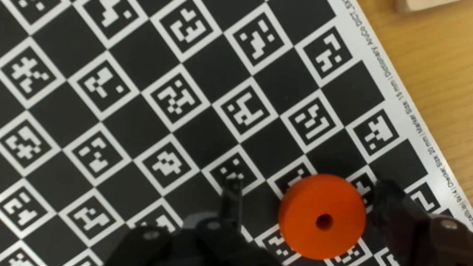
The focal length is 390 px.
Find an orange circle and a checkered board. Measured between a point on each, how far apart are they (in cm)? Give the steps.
Orange circle: at (322, 217), depth ≈ 16.5 cm
Checkered board: at (104, 154), depth ≈ 15.7 cm
Difference across the image ≈ 9.4 cm
Depth difference = 16.5 - 15.7 = 0.8 cm
Straight-line distance = √(difference across the image² + depth difference²) = √(9.4² + 0.8²) = 9.4 cm
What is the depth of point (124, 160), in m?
0.159
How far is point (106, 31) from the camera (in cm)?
14.5
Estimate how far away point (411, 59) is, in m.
0.162
